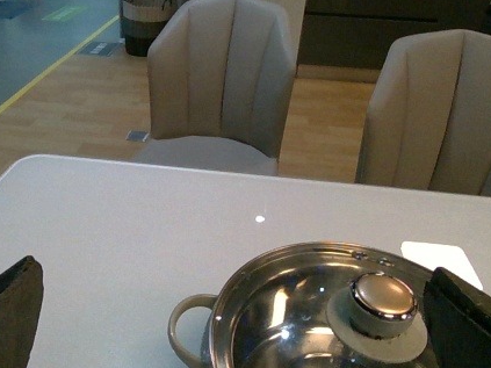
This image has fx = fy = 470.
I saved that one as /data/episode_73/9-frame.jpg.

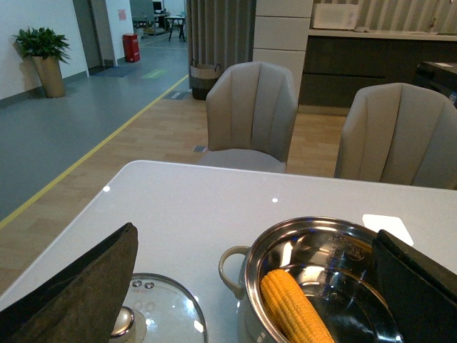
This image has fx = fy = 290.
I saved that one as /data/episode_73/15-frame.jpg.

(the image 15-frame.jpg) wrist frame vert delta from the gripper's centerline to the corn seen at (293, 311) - 24.6 cm down
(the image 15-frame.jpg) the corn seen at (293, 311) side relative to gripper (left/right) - right
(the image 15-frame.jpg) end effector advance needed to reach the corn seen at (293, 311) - 13.9 cm
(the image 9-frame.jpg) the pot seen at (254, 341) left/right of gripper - right
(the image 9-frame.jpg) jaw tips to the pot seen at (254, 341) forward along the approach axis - 21.0 cm
